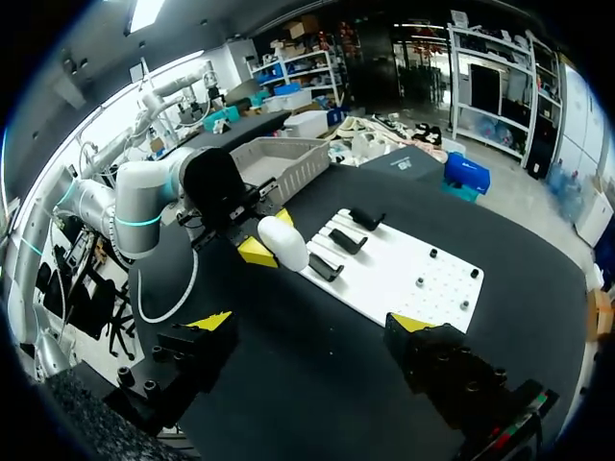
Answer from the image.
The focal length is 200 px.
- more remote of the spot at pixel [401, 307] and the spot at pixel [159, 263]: The spot at pixel [159, 263]
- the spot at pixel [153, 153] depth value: 230.0 centimeters
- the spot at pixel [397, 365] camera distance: 20.7 centimeters
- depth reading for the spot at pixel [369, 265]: 30.7 centimeters
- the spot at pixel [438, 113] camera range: 280.0 centimeters
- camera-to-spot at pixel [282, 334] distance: 27.3 centimeters
